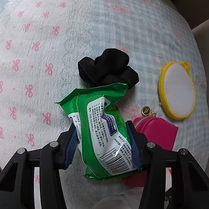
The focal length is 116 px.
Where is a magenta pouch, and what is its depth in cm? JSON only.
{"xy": [155, 131], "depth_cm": 12.5}
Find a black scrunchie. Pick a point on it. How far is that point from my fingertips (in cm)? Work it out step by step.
Where the fingertips would meet: pixel (103, 123), depth ~ 13.1 cm
Black scrunchie: pixel (108, 69), depth ~ 11.5 cm
Forward = object depth - fingertip depth = 11.5 - 13.1 = -1.6 cm
Right of the fingertips ~ 0.5 cm
Down from the fingertips ~ -6.0 cm
Distance = sqrt(forward**2 + right**2 + down**2) = sqrt((-1.6)**2 + 0.5**2 + (-6.0)**2) = 6.2 cm
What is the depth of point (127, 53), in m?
0.170
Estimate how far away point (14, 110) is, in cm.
11.2
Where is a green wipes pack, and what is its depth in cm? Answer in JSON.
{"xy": [103, 138], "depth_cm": 8.8}
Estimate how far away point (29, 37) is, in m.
0.126
